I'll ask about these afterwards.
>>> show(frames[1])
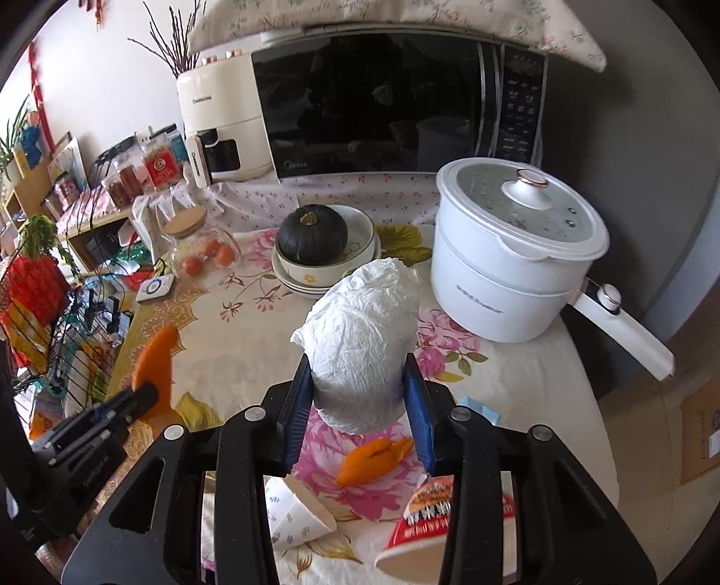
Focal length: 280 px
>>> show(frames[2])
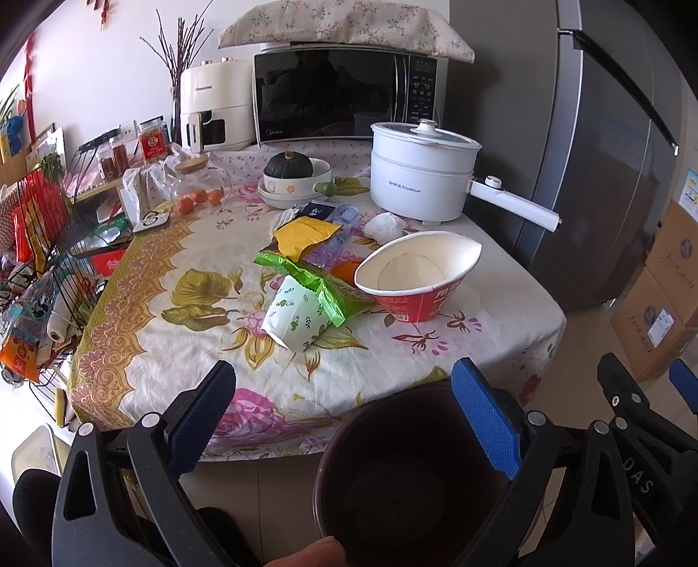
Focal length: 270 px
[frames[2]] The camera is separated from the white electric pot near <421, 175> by 44.7 centimetres.
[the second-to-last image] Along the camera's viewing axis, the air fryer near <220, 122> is 43.3 centimetres out.
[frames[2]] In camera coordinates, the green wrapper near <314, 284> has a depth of 26.3 centimetres.
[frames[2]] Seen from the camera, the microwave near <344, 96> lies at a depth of 53.2 centimetres.
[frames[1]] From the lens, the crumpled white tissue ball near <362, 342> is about 10.3 centimetres away.
